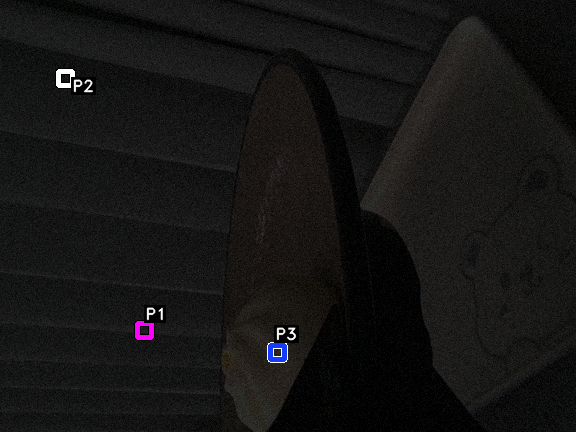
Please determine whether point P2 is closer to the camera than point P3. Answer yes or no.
no

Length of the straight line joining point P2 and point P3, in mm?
424

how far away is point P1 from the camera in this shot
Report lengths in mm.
779

